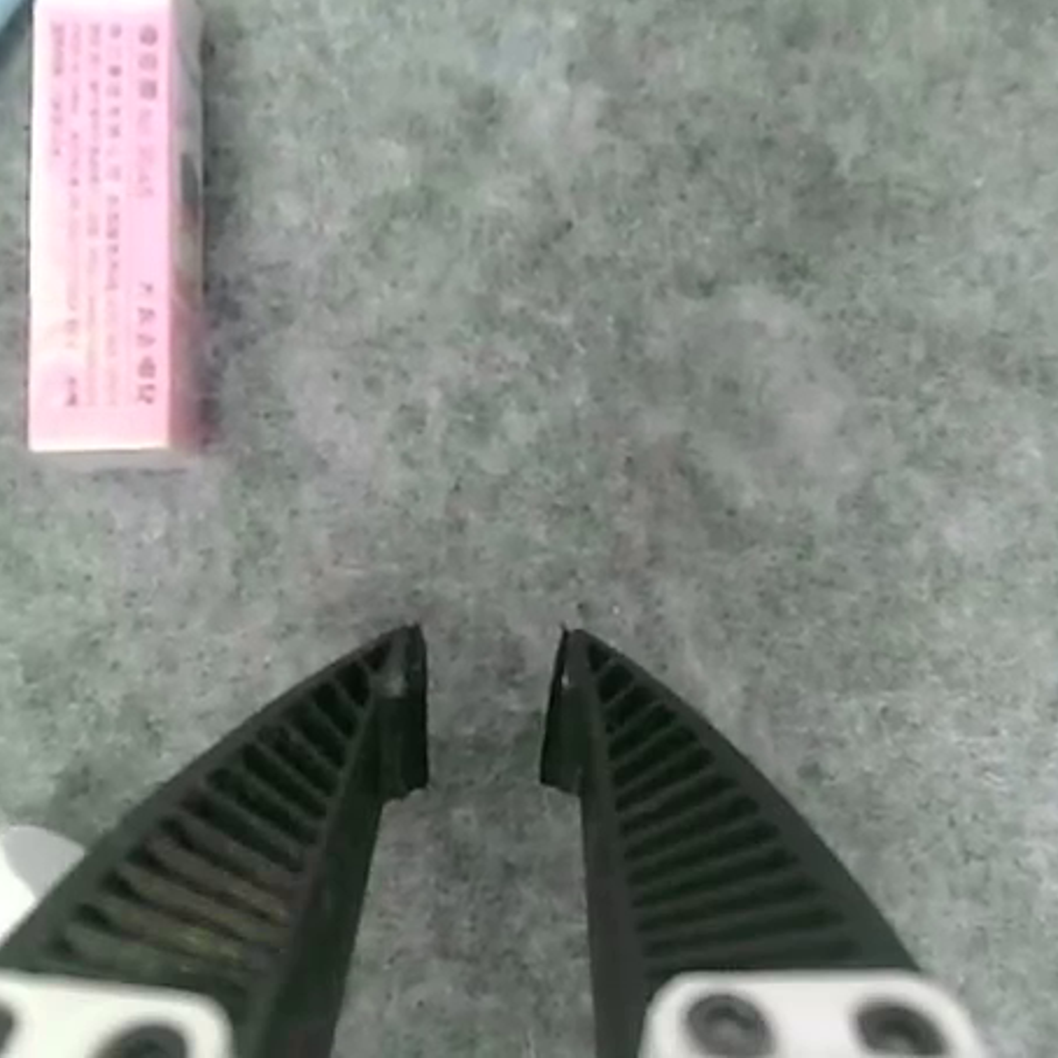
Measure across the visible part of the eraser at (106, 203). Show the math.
Physical size ≈ 1.9 cm
Endpoints: (31, 203), (203, 205)
Size in pixels = √((203 - 31)² + (205 - 203)²) = 172 px
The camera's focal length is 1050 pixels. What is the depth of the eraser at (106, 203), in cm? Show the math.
Depth = focal length × physical size / size in pixels = 1050 × 1.9 / 172 = 11.6 cm
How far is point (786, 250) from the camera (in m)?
0.14
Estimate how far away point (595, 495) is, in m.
0.14
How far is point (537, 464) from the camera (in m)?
0.14
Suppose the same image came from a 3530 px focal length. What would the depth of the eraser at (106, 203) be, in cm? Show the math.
Depth = focal length × physical size / size in pixels = 3530 × 1.9 / 172 = 39.0 cm
